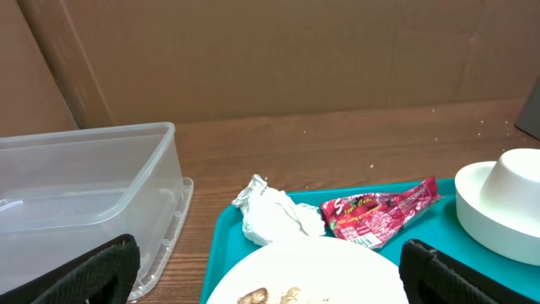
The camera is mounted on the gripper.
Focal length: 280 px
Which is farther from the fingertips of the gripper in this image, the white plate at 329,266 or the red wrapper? red wrapper
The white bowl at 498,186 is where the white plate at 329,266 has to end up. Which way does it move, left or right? right
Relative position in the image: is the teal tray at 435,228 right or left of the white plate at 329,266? right
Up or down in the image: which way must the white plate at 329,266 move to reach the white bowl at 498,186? up
